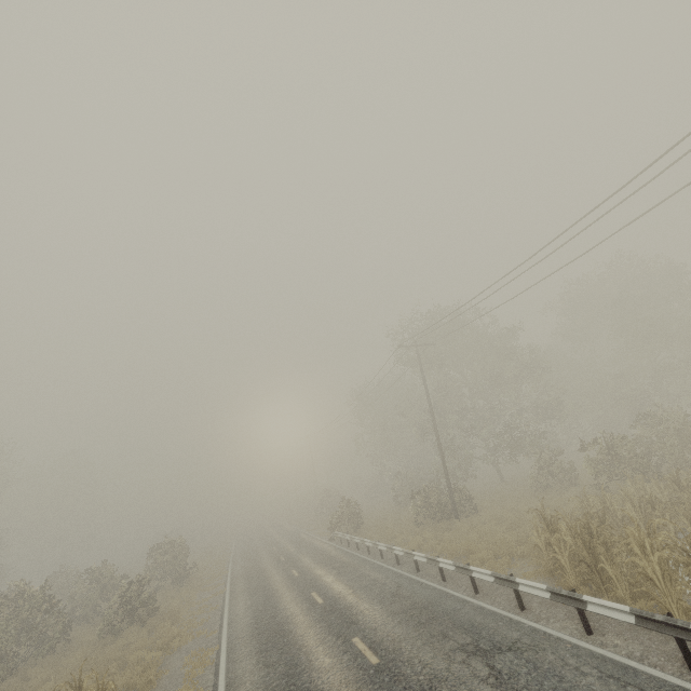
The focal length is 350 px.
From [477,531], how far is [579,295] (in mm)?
27263

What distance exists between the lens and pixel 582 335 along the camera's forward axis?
3306cm

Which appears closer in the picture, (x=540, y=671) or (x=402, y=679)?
(x=540, y=671)

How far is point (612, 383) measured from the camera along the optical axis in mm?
32656

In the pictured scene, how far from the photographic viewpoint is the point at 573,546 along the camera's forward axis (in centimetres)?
981

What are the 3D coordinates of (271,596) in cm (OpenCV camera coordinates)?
(-345, 1170, 1611)

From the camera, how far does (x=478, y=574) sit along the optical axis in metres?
10.6

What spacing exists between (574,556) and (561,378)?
31.7 metres

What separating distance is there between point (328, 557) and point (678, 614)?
17525mm

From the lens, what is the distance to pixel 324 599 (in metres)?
13.6

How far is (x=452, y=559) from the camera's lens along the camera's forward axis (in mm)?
15133

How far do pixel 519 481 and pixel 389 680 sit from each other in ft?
87.9

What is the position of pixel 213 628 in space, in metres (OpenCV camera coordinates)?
(-5.63, 12.07, 14.72)

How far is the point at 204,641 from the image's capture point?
13.6 m

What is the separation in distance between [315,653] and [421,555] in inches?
221

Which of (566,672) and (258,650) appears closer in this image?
(566,672)

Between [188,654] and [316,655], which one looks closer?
[316,655]

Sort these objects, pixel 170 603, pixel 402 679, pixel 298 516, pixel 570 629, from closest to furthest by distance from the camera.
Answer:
pixel 402 679
pixel 570 629
pixel 170 603
pixel 298 516

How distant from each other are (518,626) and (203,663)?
33.2ft

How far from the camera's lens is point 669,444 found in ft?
58.0

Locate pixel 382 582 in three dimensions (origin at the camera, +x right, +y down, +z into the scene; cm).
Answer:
(151, 959, 1398)

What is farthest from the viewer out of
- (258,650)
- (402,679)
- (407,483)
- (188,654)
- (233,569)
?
(407,483)

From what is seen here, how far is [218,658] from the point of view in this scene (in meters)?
11.5
